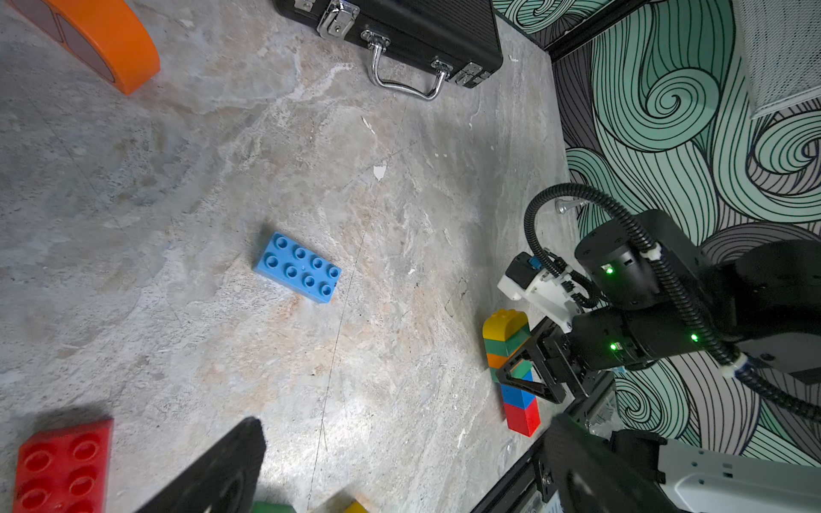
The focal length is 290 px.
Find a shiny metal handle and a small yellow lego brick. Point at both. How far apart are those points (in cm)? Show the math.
Shiny metal handle: at (377, 41), depth ≈ 30.6 cm
Small yellow lego brick: at (506, 321), depth ≈ 37.5 cm
Gap across the image ≈ 33.3 cm
Depth gap = 37.5 − 30.6 = 6.9 cm
Total distance = √(gap across the image² + depth gap²) = √(33.3² + 6.9²) = 34.0 cm
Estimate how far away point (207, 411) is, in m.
0.20
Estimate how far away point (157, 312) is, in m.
0.19
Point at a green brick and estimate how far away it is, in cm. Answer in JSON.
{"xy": [514, 375], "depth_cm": 37.3}
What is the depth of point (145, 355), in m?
0.19
